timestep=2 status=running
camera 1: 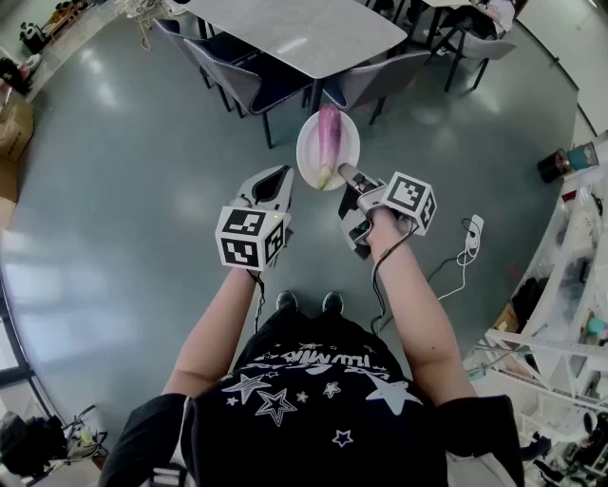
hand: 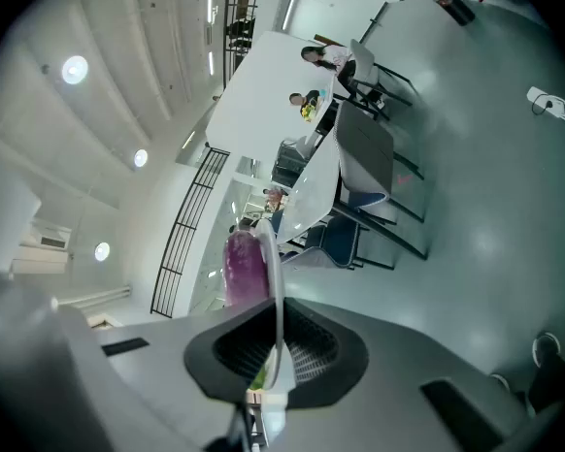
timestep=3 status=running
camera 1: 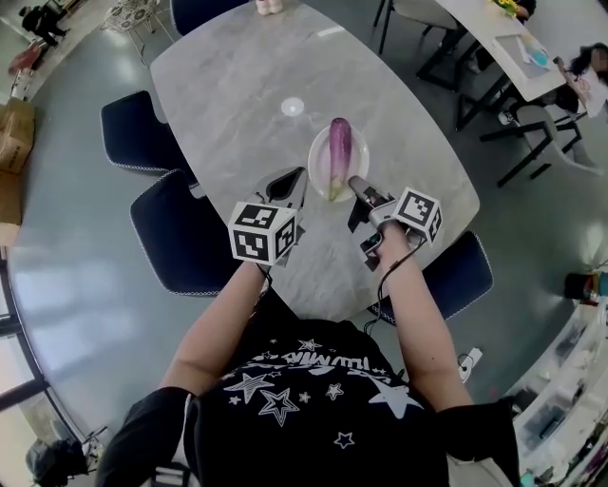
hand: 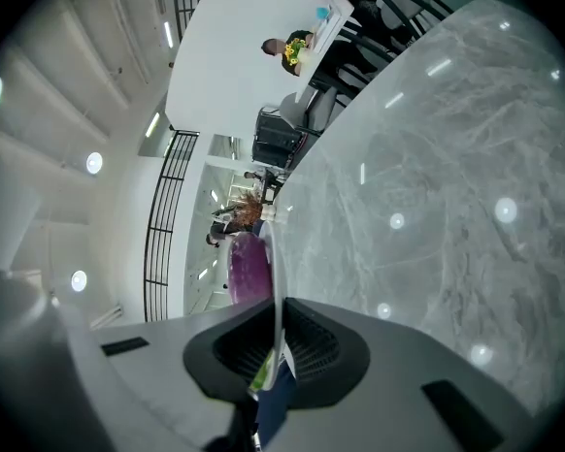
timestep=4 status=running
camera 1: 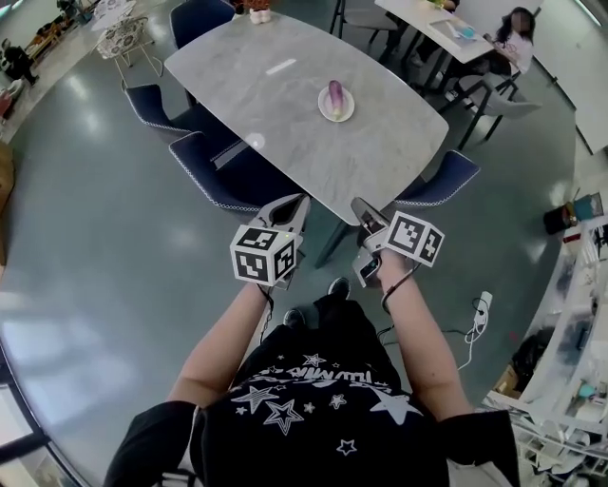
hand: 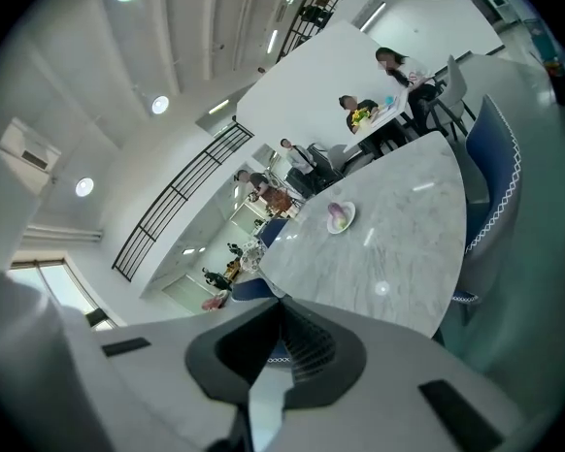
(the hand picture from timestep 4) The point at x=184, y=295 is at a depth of 16.4 ft.
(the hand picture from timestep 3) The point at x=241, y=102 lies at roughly 8.2 ft from the camera.
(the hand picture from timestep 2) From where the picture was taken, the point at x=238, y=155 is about 16.1 ft away.
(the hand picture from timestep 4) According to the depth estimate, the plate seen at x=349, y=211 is 1.6 ft from the camera.
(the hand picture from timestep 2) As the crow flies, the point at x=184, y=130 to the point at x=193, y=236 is 14.3 ft.
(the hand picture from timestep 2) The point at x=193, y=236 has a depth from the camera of 13.7 ft.
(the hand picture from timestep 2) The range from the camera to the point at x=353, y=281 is 4.0 ft.
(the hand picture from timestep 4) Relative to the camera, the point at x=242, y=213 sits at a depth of 23.3 ft.
